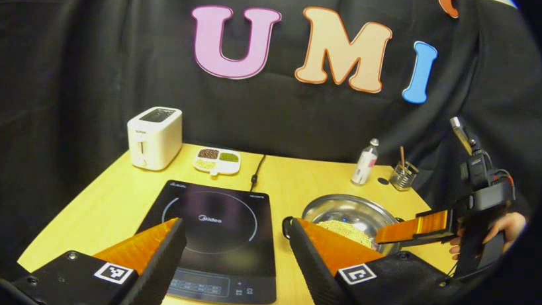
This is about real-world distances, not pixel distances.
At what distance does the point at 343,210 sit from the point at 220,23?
74.2 cm

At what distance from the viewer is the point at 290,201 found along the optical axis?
573 millimetres

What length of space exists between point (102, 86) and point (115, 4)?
38.7 cm

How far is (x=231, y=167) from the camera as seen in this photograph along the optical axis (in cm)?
67.5

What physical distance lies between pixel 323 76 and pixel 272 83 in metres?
0.179

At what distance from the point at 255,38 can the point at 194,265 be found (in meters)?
0.727

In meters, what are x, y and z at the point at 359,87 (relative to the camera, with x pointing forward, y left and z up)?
(0.688, -0.330, 0.256)

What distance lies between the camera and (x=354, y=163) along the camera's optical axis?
84.5cm

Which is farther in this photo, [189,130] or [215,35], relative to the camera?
[189,130]

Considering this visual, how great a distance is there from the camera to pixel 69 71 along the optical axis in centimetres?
40.2

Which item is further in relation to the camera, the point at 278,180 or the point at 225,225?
the point at 278,180

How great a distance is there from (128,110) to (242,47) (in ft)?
1.741

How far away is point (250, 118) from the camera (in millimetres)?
746

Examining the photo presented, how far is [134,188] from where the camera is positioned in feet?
1.581

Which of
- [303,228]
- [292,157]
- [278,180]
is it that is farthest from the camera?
[292,157]

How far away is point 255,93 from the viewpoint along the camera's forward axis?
27.71 inches

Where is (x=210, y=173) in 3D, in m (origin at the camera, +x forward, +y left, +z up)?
(0.636, 0.187, -0.078)

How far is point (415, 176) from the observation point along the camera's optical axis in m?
0.692

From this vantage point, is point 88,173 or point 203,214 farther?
point 88,173

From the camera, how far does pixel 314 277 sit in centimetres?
8.9

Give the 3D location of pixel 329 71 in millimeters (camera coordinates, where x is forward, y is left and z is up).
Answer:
(666, -211, 308)

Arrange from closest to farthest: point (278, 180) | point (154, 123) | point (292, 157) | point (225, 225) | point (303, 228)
point (303, 228) → point (225, 225) → point (154, 123) → point (278, 180) → point (292, 157)

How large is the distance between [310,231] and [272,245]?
285 mm
